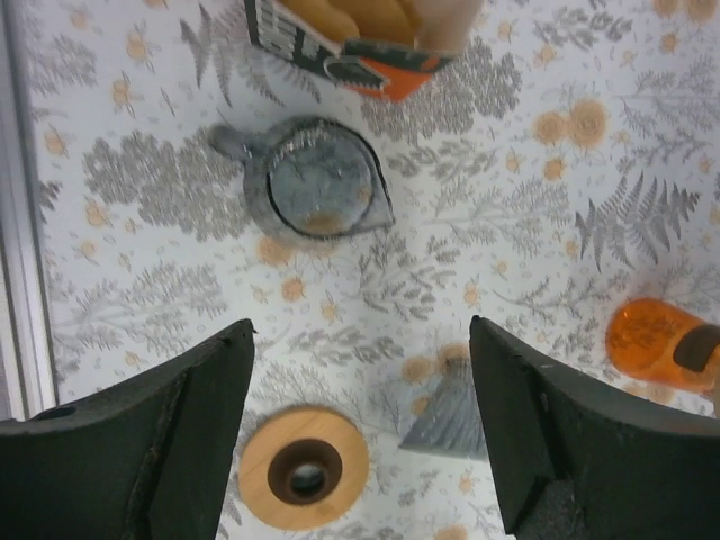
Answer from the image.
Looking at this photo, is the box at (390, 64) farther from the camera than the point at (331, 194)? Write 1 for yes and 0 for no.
0
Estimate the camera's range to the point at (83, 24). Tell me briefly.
It's roughly 12.7 inches from the lens.
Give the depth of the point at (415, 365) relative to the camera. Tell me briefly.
16.7 inches, roughly.
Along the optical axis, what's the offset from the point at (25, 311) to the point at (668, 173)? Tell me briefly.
4.5 inches more distance.
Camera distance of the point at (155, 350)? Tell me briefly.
Maybe 14.5 inches.
